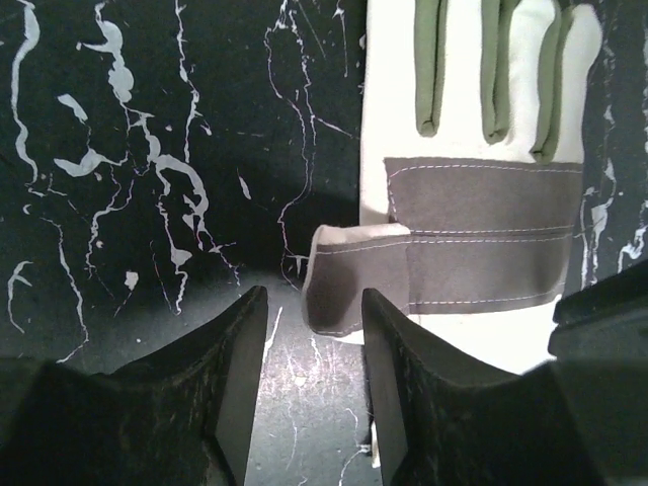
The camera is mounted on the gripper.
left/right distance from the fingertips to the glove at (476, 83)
Probably 76 mm right.

